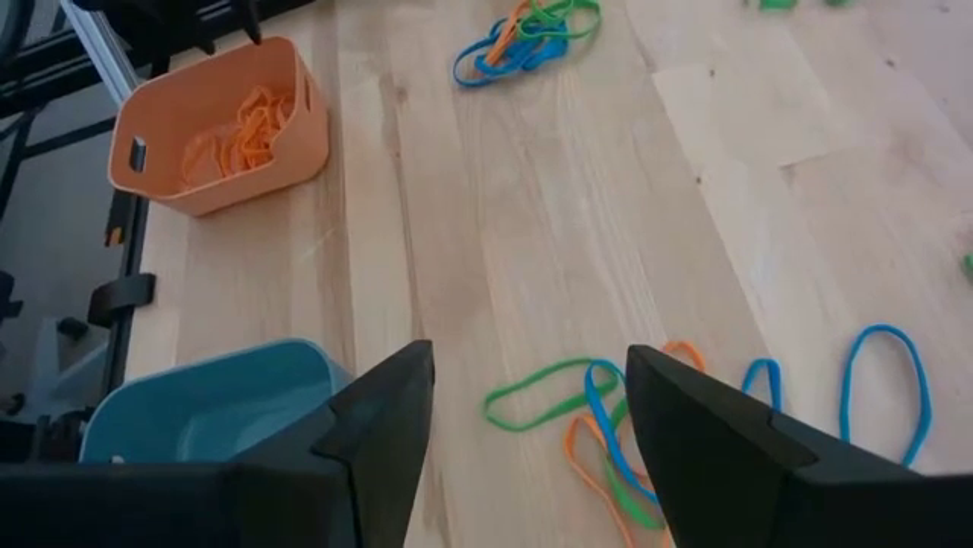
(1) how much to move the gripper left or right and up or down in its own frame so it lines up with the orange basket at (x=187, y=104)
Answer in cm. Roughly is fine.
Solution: 26 to the left, then 5 up
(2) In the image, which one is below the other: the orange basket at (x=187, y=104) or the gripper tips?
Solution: the gripper tips
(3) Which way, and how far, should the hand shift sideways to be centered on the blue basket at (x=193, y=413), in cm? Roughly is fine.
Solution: 20 to the left
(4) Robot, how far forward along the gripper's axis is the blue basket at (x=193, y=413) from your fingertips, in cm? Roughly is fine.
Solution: 17
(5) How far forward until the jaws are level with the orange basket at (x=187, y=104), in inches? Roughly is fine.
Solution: 13
